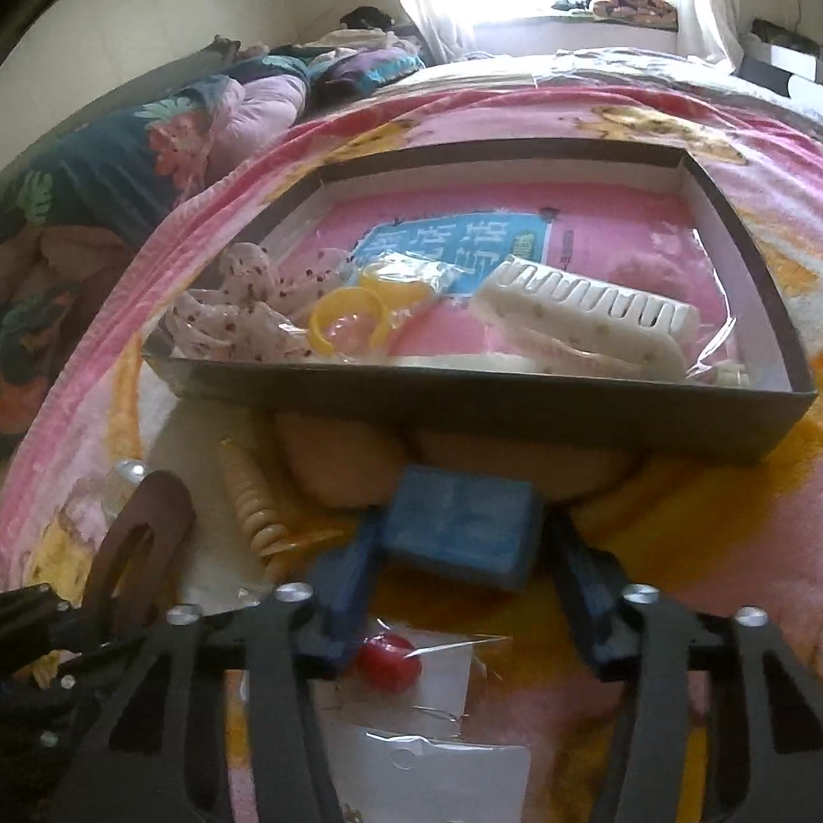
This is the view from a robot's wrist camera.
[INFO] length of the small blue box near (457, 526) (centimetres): 4
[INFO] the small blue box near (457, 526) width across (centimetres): 3
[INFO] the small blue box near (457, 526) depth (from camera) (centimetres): 11
